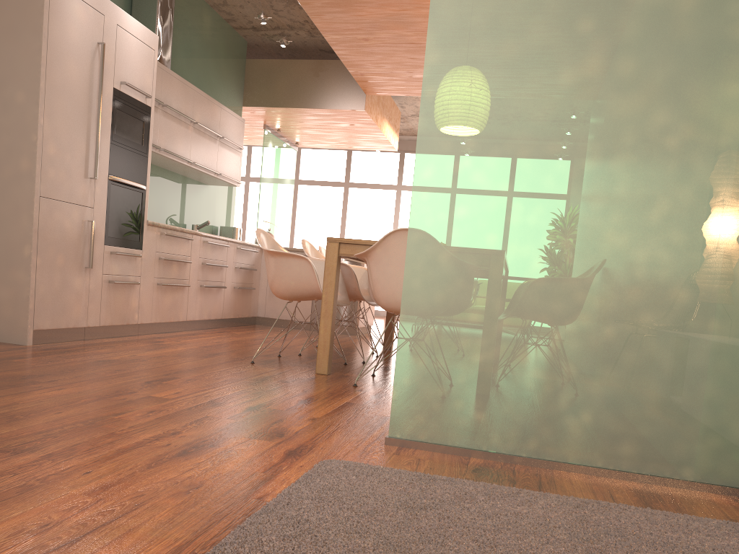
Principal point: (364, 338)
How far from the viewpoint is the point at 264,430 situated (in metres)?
2.27

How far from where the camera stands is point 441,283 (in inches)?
84.9

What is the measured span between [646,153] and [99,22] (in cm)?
371

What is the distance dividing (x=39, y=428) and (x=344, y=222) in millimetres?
10499

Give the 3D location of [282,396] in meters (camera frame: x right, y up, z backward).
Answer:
(-0.38, -0.27, -2.96)

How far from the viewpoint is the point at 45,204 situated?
3868 mm

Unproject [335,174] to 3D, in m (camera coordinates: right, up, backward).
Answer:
(-0.55, 3.15, -12.18)

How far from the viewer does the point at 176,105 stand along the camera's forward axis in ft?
18.8

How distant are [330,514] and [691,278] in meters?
1.35

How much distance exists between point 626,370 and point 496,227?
621 mm

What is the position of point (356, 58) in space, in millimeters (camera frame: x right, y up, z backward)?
(-85, 2793, -6333)

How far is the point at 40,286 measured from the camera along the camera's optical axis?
3.89 meters

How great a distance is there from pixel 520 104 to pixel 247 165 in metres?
11.2

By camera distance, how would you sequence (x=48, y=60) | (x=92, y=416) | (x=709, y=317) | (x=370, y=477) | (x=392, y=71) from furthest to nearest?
(x=392, y=71) > (x=48, y=60) > (x=92, y=416) > (x=709, y=317) > (x=370, y=477)

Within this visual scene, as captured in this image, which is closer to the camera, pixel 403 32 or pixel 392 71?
pixel 403 32

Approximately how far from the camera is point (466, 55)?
2.09 metres

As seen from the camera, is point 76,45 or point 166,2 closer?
point 76,45

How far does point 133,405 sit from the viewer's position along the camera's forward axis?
8.16 ft

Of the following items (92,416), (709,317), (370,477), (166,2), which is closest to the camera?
(370,477)

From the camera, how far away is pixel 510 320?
6.92ft

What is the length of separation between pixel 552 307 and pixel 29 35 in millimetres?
3476

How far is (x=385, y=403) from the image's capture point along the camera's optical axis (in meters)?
3.02

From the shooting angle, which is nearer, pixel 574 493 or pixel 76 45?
pixel 574 493
